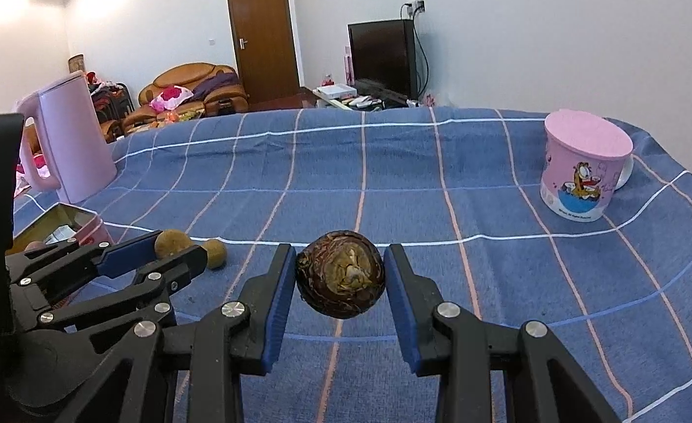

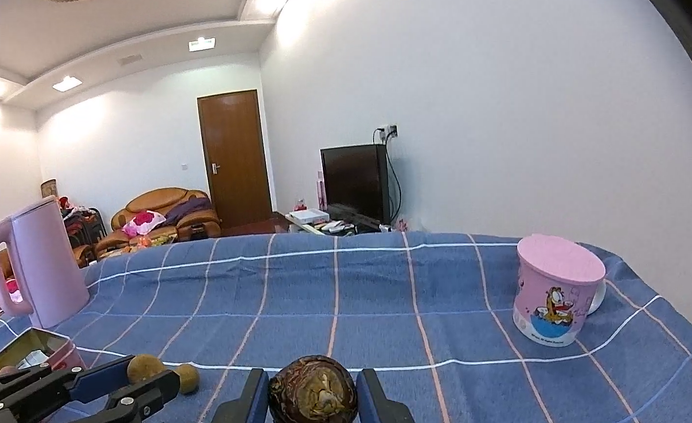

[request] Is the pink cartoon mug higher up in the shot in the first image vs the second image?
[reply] yes
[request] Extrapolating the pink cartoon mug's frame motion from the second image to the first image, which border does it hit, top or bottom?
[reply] top
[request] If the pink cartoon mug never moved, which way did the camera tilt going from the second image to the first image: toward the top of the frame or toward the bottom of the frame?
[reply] toward the bottom of the frame
